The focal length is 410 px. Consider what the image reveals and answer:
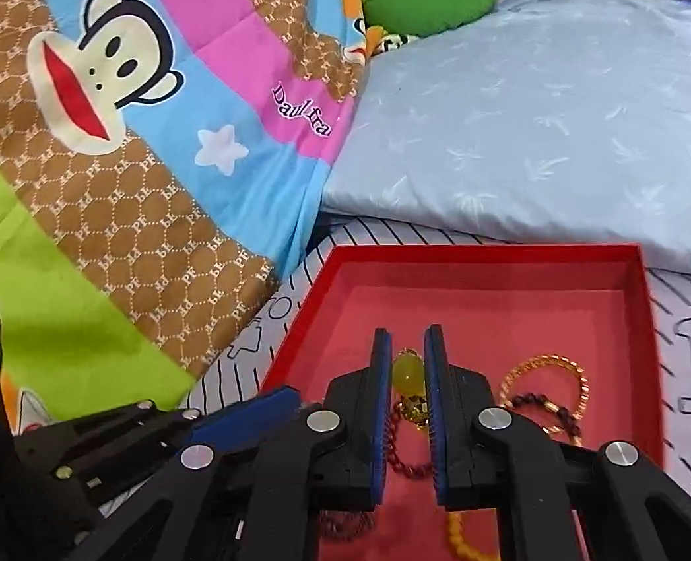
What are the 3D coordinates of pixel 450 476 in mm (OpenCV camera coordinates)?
(19, 38, 70)

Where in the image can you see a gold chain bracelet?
(549,371)

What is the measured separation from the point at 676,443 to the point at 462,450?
0.206 m

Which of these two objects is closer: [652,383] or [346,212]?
[652,383]

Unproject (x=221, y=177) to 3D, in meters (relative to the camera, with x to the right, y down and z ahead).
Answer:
(-0.141, -0.110, 0.432)

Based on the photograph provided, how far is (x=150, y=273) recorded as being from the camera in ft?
1.293

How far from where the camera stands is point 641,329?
0.205 meters

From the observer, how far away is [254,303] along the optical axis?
1.338 feet

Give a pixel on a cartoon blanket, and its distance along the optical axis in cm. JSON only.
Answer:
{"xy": [77, 61], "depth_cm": 33.9}

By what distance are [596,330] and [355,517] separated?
20.6cm

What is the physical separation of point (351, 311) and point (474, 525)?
200mm

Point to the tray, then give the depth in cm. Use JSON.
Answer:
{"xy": [648, 325], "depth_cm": 19.3}

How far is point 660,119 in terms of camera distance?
0.318 m

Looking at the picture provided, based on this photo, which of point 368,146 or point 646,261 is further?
point 368,146

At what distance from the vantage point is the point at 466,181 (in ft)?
1.163

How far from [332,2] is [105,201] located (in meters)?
0.517

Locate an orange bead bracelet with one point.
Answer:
(462, 547)

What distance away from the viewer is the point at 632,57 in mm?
430

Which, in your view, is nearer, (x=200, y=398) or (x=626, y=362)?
(x=626, y=362)

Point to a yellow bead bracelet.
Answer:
(407, 375)

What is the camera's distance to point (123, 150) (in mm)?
368

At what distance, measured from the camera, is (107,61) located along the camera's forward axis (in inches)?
14.48
